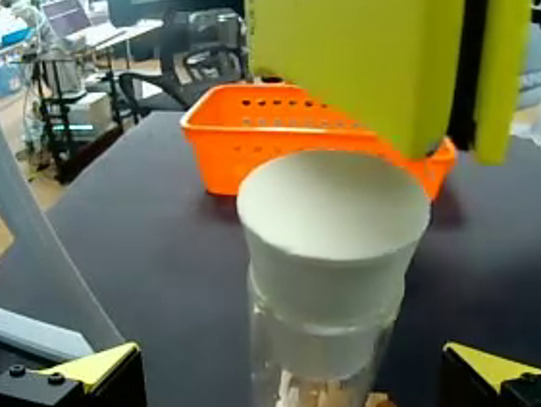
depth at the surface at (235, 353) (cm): 28
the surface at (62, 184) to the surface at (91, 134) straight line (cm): 41
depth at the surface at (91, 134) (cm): 235
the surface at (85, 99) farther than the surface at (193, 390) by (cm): 211
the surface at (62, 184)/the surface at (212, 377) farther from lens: surface at (62, 184)
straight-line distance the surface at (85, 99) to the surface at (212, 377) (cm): 251
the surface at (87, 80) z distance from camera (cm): 280
